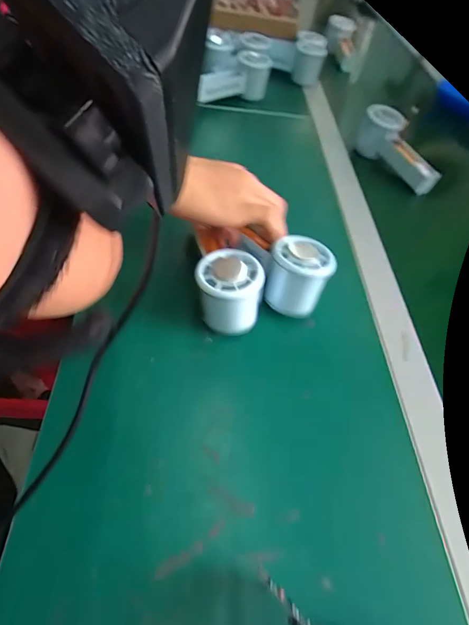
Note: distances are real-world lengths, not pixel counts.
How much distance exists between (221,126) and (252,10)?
30.0cm

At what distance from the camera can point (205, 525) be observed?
238mm

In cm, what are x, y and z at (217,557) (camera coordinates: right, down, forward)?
(-1.1, 16.3, 22.9)

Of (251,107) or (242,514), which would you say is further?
(251,107)

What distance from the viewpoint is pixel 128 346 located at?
294 millimetres

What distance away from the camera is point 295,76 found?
674mm

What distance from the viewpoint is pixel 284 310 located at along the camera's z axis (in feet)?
1.09

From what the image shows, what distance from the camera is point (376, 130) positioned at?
0.51m

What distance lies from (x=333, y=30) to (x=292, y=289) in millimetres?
691

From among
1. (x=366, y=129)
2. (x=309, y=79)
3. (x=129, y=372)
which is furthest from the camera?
(x=309, y=79)

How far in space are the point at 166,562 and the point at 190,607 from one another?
29 millimetres

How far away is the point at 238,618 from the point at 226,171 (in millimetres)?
331

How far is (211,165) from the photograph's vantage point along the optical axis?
1.007 feet

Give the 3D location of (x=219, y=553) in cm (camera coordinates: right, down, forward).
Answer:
(-1.0, 16.1, 23.0)

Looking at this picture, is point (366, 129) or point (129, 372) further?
point (366, 129)

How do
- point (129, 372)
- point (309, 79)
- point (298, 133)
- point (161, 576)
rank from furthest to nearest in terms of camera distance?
1. point (309, 79)
2. point (298, 133)
3. point (129, 372)
4. point (161, 576)

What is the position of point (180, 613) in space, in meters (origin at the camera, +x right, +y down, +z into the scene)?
(-0.034, 0.187, 0.214)

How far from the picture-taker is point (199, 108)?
1.966 ft

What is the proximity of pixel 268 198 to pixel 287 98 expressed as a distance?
0.36 metres

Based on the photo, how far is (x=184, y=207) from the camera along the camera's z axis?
0.959 feet

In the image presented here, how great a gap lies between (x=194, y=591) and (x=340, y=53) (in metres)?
1.05

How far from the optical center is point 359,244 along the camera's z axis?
2.140 ft

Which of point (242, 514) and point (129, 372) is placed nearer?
point (242, 514)
